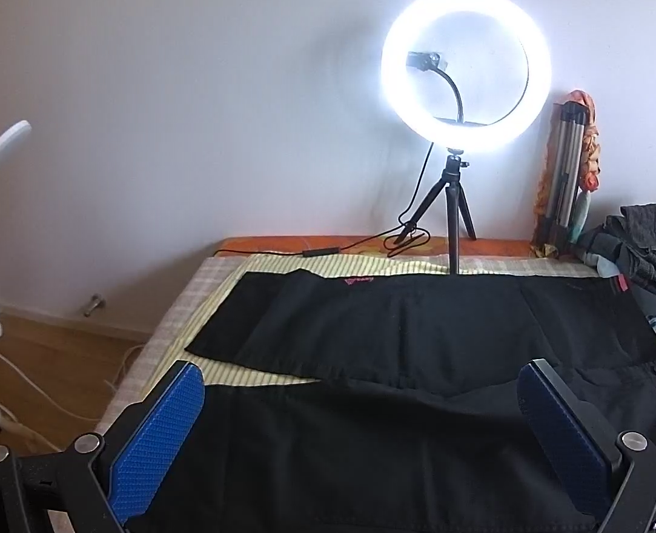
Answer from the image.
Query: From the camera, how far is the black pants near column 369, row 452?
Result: 32.9 centimeters
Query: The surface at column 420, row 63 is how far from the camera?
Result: 52.0 centimeters
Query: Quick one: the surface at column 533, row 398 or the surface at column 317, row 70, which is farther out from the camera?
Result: the surface at column 317, row 70
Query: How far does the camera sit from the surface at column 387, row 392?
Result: 36.6 centimeters
